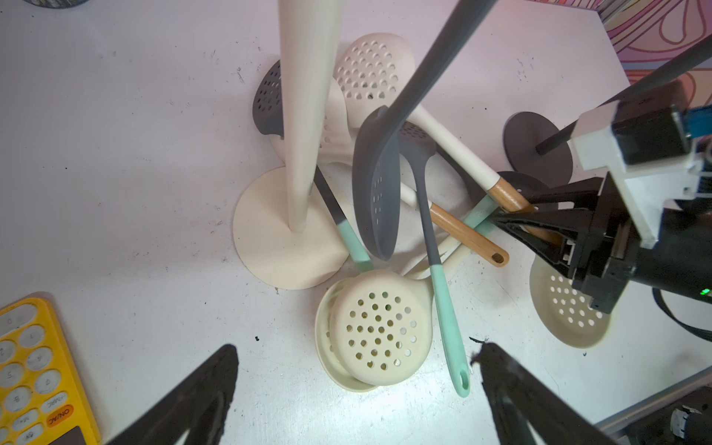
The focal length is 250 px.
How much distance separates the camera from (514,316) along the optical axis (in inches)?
13.35

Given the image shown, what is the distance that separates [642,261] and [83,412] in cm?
44.6

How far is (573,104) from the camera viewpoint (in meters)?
0.488

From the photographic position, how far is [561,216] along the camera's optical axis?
8.54 inches

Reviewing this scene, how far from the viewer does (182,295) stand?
252 millimetres

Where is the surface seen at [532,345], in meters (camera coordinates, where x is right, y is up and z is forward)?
(0.236, -0.160, 0.335)

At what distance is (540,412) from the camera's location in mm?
65

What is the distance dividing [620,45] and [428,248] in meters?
0.815

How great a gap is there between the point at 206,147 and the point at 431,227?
0.272 metres

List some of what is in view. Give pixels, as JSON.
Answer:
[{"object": "yellow calculator", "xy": [35, 366]}]

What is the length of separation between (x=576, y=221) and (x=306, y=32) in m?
0.243

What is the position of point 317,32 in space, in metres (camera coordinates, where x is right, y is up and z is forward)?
(-0.011, 0.049, 0.070)

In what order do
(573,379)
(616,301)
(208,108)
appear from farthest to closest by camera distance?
(573,379)
(208,108)
(616,301)

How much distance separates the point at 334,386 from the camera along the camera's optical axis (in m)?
0.265

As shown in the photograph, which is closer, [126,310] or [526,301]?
[126,310]

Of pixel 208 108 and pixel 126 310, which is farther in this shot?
pixel 208 108

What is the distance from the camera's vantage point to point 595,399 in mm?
338

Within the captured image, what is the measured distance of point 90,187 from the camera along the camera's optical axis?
25.5 centimetres
